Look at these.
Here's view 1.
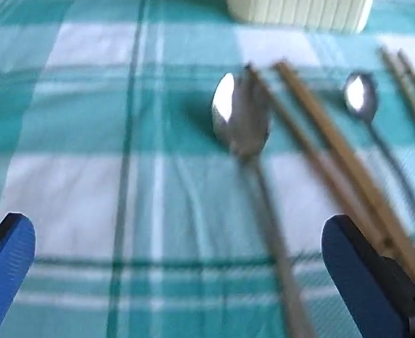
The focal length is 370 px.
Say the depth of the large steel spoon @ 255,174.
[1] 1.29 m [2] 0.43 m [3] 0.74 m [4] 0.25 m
[4]
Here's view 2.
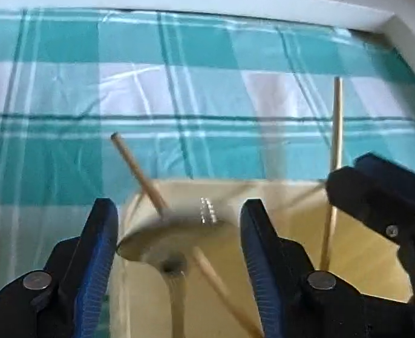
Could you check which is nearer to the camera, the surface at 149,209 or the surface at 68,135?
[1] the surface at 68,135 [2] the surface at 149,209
[2]
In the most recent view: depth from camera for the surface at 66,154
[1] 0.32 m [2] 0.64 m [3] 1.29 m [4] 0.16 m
[1]
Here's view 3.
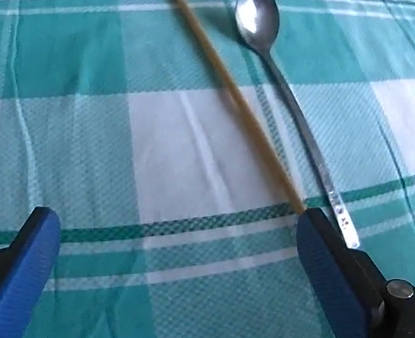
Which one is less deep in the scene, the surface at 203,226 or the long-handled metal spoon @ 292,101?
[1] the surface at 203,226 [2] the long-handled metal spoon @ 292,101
[1]
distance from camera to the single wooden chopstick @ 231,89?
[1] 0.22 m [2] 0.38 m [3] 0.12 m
[1]
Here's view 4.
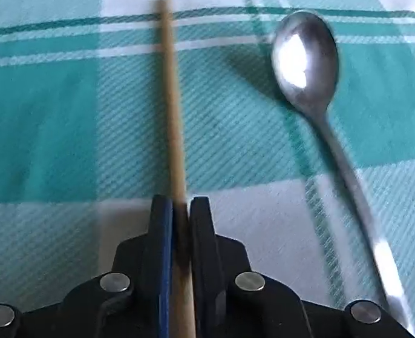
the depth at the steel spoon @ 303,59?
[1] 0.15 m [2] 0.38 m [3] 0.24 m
[1]
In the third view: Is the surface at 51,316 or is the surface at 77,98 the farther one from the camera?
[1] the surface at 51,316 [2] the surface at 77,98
[2]
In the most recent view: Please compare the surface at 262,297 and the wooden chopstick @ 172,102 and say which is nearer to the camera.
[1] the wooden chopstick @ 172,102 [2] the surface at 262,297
[2]
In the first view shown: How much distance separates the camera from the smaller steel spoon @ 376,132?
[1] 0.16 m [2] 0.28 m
[2]
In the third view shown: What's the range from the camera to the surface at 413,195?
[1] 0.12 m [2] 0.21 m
[2]
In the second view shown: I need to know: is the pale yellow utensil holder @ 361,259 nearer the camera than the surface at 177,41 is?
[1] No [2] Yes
[2]
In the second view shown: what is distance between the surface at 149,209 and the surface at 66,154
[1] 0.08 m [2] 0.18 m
[2]
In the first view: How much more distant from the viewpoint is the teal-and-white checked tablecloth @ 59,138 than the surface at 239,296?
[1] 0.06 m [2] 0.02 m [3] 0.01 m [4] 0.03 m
[1]
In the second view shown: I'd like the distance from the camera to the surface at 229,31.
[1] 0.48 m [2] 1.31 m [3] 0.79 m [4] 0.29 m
[1]
